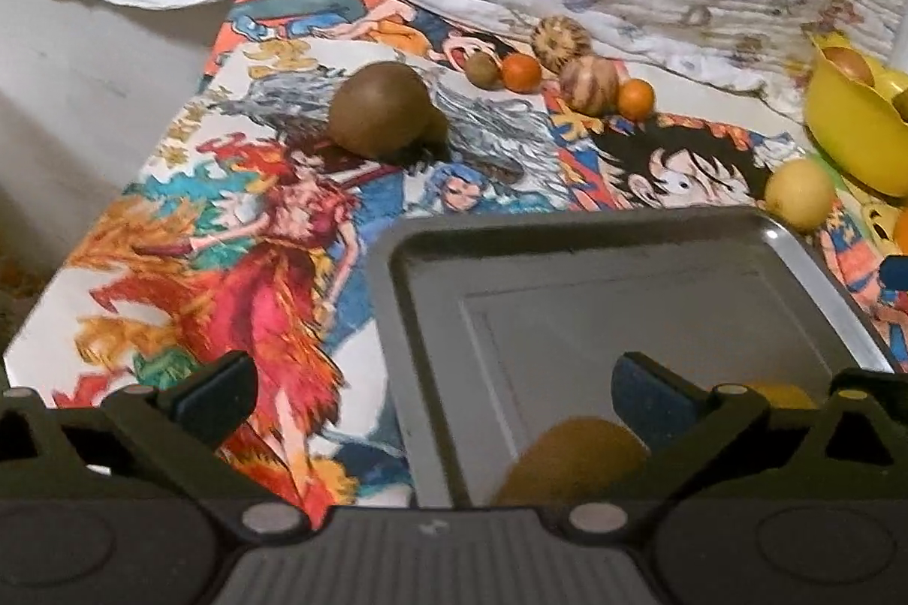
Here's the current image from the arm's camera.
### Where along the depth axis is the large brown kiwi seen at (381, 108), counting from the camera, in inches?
12.5 in

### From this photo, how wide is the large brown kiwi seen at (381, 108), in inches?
2.5 in

